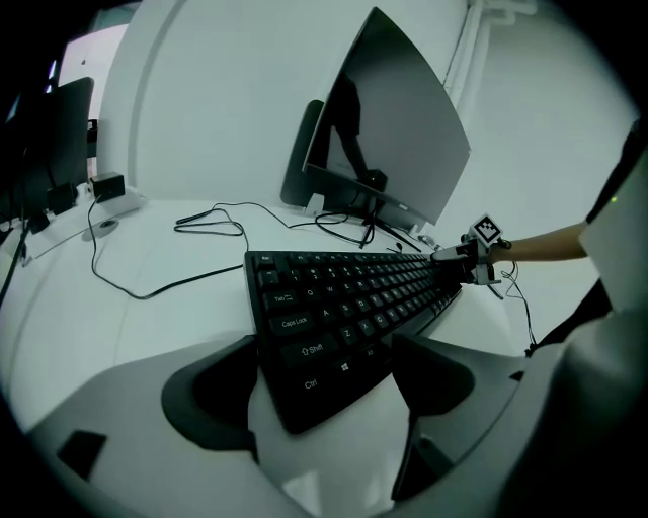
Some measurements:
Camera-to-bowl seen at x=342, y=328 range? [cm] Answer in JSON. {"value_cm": null}
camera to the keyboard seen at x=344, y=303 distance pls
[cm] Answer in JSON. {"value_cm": 12.2}
